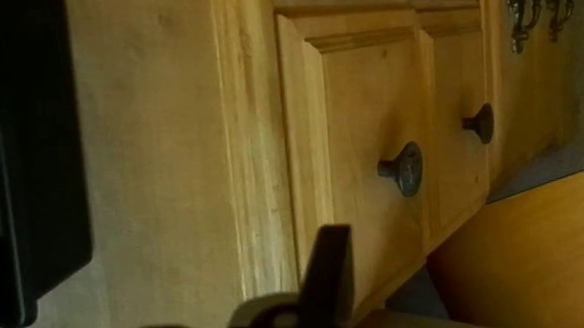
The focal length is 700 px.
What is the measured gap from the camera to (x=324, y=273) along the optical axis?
13.4 centimetres

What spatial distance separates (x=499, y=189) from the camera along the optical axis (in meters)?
0.635

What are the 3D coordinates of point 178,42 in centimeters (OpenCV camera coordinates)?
(-4.7, -5.1, 30.5)

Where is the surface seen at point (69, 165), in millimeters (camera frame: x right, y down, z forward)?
(-100, 1, 344)

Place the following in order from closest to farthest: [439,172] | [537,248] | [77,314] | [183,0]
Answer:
[183,0]
[77,314]
[439,172]
[537,248]

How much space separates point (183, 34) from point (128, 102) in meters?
0.047

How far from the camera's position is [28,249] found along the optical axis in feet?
1.053

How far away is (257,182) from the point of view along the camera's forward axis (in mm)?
307

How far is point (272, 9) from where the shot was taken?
29.9 cm

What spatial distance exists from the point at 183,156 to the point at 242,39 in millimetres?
60

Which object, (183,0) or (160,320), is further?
(160,320)

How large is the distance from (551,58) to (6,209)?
64.2 cm

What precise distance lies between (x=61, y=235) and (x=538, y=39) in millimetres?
548

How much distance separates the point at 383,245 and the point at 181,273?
0.124 m

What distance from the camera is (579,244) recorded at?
57.7 centimetres

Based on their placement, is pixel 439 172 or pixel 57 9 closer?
pixel 57 9

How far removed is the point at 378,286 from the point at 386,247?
2.3cm

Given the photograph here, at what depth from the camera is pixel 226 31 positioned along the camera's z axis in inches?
11.58

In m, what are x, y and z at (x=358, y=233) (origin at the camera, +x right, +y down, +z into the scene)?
(0.036, 0.038, 0.375)

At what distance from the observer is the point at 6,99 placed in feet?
0.998

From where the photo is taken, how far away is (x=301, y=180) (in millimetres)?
333

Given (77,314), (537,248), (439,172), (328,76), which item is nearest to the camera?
(328,76)
